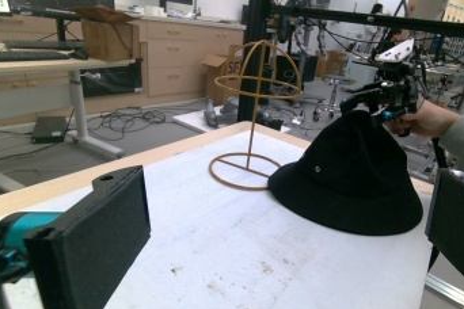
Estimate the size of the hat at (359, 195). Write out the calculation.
True span ≈ 20.4 cm
Edge pixels: (312, 142), (393, 234)
Span in the image = √((393 − 312)² + (234 − 142)²) = 123 px
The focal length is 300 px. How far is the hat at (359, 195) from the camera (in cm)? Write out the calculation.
Depth = focal length × true span ÷ span in the image = 300 × 20.4 ÷ 123 = 49.8 cm
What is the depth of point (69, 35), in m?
1.97
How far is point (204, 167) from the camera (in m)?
0.61
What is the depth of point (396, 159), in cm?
53.8
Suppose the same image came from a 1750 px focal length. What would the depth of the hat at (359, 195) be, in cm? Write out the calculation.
Depth = focal length × true span ÷ span in the image = 1750 × 20.4 ÷ 123 = 290.2 cm
